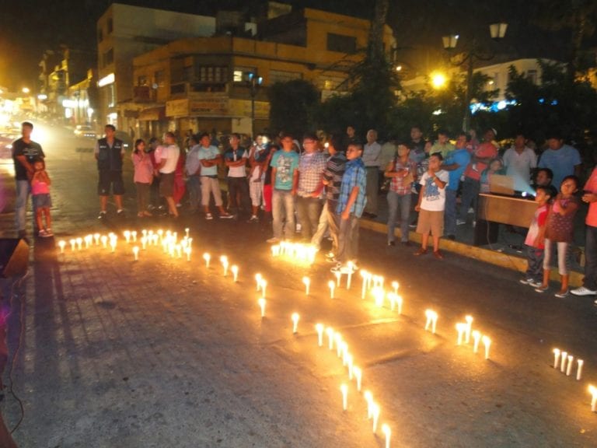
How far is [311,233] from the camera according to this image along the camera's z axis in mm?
9602

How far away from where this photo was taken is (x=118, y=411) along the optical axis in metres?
3.89

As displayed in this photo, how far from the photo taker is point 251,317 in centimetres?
593

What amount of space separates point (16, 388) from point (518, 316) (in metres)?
5.37

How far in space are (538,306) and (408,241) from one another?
3.52m

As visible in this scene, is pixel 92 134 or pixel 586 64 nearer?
pixel 586 64

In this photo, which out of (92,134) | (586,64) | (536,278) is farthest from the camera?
(92,134)

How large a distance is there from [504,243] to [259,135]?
6.04 m

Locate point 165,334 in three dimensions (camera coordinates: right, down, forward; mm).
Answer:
(-1387, 1151, 5395)

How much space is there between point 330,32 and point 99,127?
32.7 metres

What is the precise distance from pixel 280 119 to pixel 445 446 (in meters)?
31.4

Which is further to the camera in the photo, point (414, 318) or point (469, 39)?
point (469, 39)

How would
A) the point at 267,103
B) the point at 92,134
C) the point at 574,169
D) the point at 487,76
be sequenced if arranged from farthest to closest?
1. the point at 92,134
2. the point at 267,103
3. the point at 487,76
4. the point at 574,169

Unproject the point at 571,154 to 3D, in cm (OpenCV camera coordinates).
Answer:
(515, -131, 972)

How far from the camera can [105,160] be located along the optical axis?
11.9 m

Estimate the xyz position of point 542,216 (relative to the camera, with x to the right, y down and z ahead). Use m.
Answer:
(3.44, -0.10, 7.28)

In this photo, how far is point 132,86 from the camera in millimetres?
52562

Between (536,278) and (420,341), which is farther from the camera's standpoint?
(536,278)

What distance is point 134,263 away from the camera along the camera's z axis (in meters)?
8.29

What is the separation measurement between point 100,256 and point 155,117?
127 feet

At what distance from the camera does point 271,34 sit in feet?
150

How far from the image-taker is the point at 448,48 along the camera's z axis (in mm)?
15953

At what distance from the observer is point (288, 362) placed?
477 centimetres
